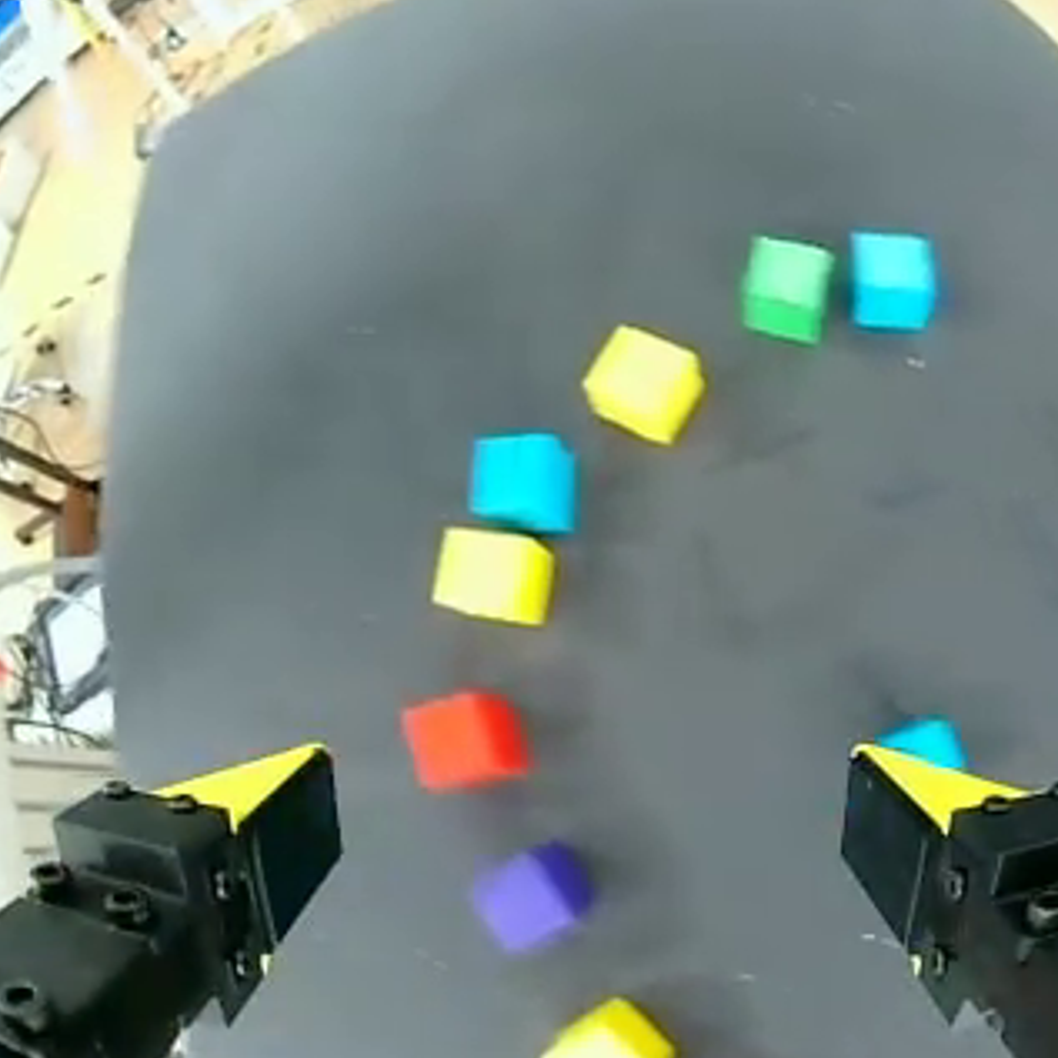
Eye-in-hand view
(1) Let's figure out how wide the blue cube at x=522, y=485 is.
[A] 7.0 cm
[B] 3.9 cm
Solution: [B] 3.9 cm
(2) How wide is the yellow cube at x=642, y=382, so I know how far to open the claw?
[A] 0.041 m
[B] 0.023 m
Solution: [A] 0.041 m
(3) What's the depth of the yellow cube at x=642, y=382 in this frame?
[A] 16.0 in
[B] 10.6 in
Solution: [B] 10.6 in
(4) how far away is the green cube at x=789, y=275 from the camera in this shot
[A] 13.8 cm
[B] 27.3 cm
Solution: [B] 27.3 cm
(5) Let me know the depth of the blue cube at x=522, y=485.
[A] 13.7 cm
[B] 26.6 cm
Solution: [B] 26.6 cm
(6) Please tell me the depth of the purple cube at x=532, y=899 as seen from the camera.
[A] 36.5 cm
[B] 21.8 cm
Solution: [B] 21.8 cm
